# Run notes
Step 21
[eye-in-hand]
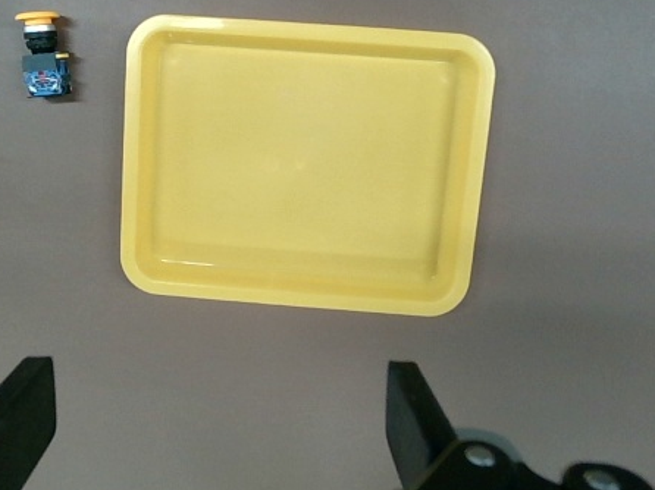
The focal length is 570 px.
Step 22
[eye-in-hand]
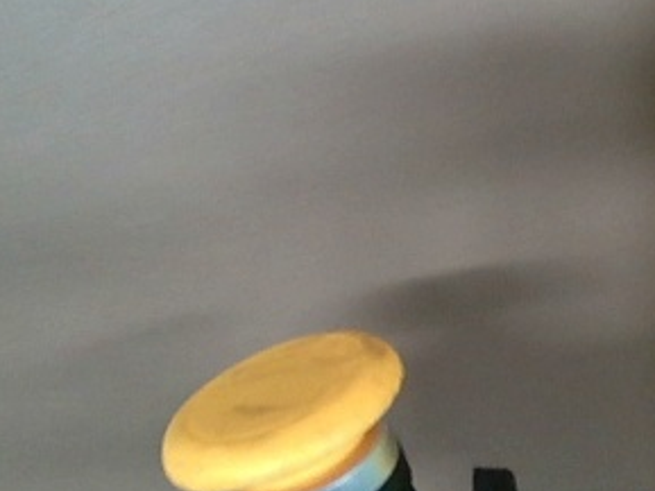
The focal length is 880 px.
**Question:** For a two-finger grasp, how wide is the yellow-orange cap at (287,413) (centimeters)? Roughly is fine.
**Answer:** 4

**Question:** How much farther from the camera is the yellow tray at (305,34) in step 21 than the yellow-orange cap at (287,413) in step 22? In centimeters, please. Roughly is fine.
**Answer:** 38

